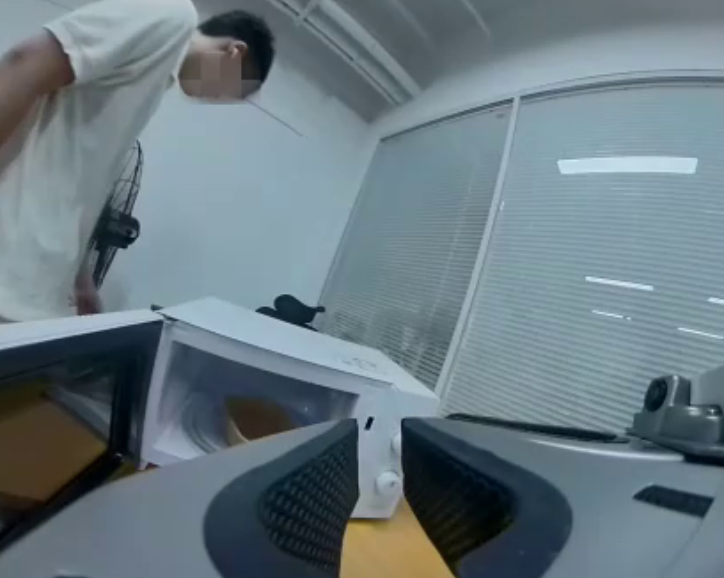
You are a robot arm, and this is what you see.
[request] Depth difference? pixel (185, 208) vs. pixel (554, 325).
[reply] 674 mm
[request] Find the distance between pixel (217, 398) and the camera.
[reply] 519 mm
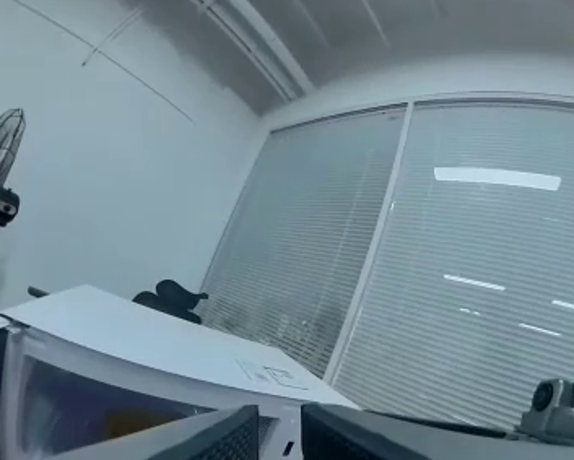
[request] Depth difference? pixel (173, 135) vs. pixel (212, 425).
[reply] 1587 mm
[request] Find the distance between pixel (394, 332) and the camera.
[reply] 801 mm
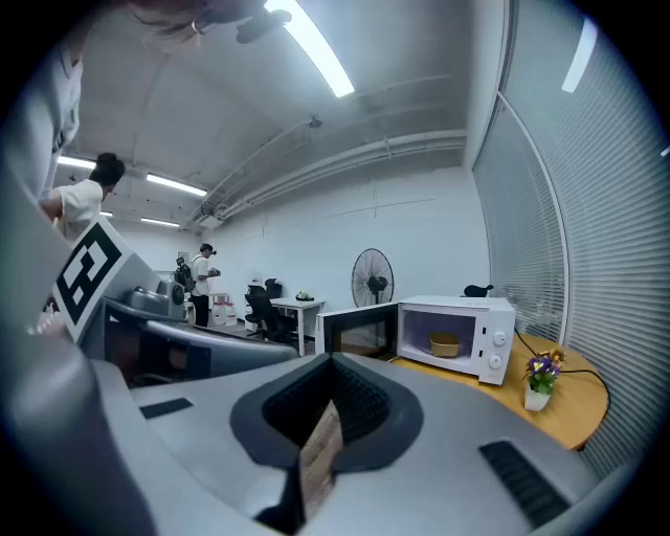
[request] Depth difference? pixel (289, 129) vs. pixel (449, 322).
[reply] 925 mm
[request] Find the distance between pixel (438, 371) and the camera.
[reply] 459 mm
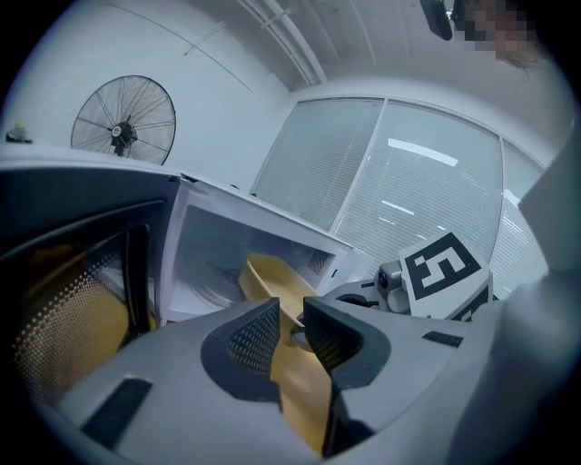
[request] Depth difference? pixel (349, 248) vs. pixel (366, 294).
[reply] 161 mm
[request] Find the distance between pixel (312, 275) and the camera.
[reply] 313 mm
